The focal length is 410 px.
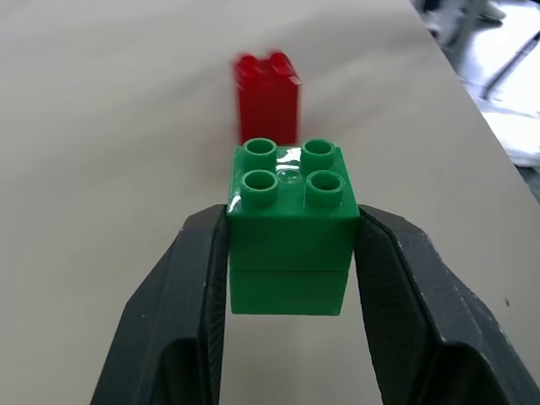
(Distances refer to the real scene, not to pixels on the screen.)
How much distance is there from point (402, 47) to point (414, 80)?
2.13 inches

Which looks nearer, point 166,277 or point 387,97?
point 166,277

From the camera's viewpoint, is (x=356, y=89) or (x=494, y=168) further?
(x=356, y=89)

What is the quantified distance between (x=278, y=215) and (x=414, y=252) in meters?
0.032

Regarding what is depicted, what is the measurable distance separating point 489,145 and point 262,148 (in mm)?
154

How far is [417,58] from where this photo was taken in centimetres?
29.0

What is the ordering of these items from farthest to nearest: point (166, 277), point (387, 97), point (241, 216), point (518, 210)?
1. point (387, 97)
2. point (518, 210)
3. point (241, 216)
4. point (166, 277)

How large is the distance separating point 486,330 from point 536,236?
0.407ft

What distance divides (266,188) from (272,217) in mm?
10

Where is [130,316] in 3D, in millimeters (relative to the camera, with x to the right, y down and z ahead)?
(-22, 18, 64)

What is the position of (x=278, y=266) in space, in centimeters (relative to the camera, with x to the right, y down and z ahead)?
(0.2, 1.6, 10.1)

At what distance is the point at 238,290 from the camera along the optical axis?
106 millimetres

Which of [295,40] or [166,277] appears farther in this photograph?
[295,40]

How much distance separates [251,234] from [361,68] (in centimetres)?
21.8

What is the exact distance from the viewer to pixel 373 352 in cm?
7.8

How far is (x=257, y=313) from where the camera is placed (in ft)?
0.339

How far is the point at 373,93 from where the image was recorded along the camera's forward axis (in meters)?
0.252

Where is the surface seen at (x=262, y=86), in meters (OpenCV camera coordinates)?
(-0.003, -0.055, 0.190)

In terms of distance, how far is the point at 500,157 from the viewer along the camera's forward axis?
20.3cm

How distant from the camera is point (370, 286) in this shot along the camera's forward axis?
0.279ft

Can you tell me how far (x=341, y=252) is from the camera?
99 millimetres

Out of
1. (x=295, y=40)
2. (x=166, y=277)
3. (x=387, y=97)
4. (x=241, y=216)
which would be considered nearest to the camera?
(x=166, y=277)

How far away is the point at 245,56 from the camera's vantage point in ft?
0.672
